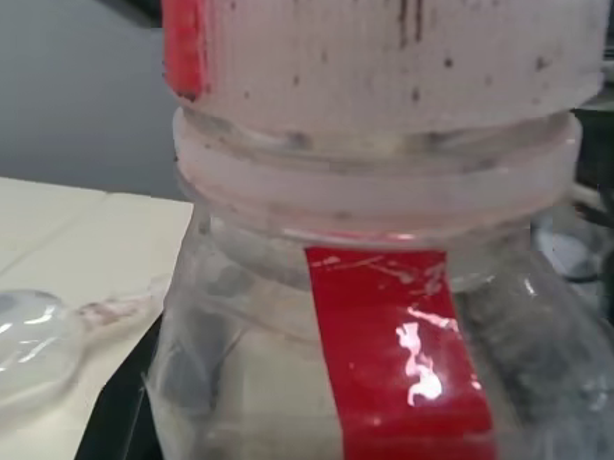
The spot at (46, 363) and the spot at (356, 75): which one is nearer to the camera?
The spot at (356, 75)
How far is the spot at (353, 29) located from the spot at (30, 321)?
About 29.3 cm
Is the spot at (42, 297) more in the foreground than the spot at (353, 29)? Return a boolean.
False
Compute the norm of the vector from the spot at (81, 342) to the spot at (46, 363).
About 2.5 cm
